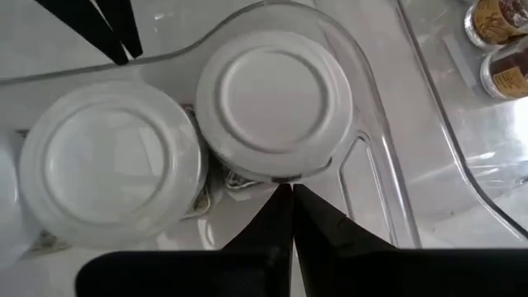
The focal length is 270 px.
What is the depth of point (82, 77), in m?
0.175
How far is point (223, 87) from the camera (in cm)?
7.6
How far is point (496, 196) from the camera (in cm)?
20.5
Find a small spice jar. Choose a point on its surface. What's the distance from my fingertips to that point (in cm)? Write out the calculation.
Where the fingertips would meet: pixel (294, 195), depth ≈ 10.9 cm
Small spice jar: pixel (505, 65), depth ≈ 18.9 cm
Forward = object depth − fingertip depth = 18.9 − 10.9 = 8.0 cm
Right of the fingertips ≈ 15.8 cm
Down from the fingertips ≈ -7.8 cm
Total distance = √(forward² + right² + down²) = √(8.0² + 15.8² + (-7.8)²) = 19.4 cm
